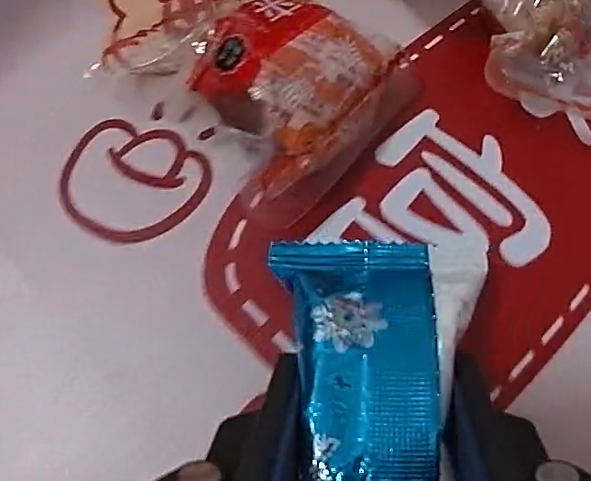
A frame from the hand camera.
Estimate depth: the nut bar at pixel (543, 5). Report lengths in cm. 14.5 cm
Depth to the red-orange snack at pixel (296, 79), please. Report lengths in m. 0.131 m
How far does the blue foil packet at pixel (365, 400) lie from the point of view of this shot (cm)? 9.8 cm
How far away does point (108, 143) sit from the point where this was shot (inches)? 6.2 in
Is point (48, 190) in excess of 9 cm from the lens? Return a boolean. True
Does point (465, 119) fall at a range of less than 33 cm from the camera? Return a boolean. True
